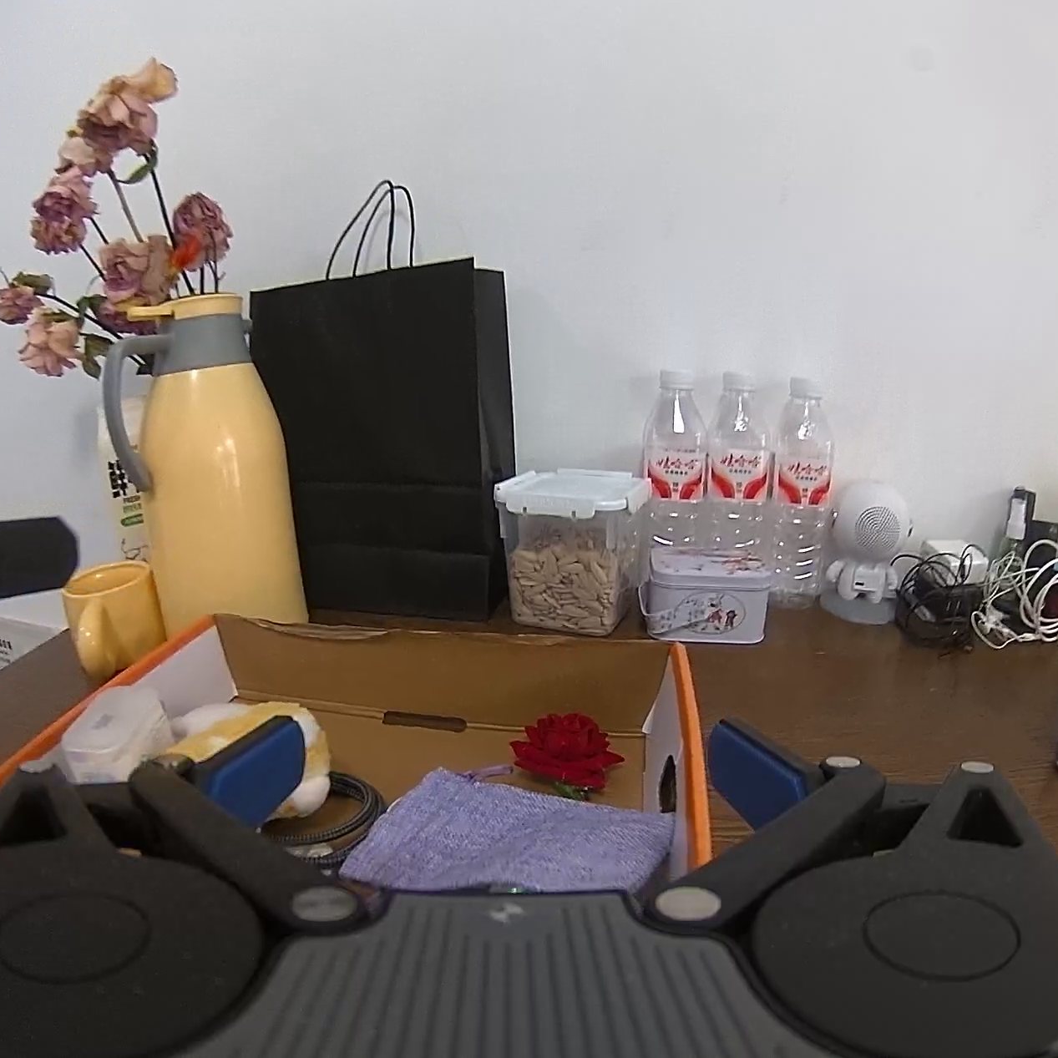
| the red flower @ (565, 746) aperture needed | 5.5 cm. |
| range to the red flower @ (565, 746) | 33.5 cm. |
